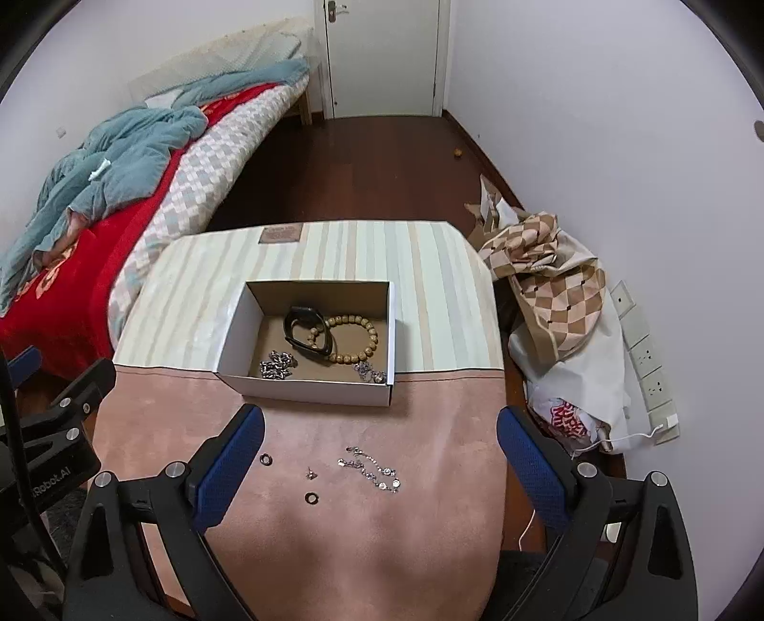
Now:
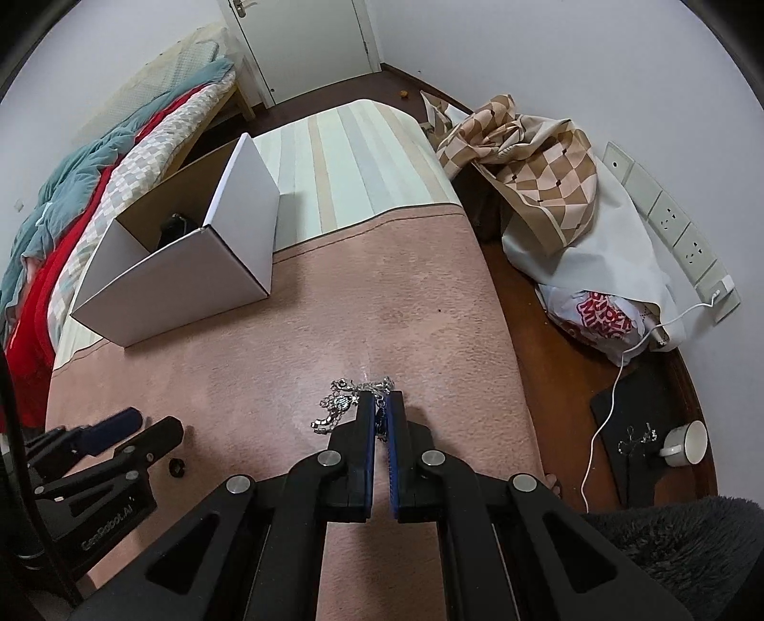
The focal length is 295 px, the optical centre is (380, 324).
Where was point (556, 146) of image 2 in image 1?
[578, 275]
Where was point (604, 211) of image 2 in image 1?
[596, 337]
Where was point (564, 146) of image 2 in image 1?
[584, 277]
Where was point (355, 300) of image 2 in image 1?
[441, 425]
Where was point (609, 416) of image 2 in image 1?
hidden
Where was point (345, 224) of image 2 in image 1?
[438, 368]
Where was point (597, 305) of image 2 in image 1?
[566, 413]
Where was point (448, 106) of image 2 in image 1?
[500, 199]
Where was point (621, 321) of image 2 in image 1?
[579, 429]
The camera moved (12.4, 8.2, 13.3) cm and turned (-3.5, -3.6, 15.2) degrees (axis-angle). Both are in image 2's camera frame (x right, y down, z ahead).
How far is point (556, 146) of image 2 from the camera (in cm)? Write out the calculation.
In image 1: (578, 275)
Lens distortion: too large to triangulate
Estimated depth ≈ 47.1 cm
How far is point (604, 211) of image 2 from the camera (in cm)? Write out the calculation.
In image 1: (596, 337)
Lens distortion: too large to triangulate
Estimated depth ≈ 46.4 cm
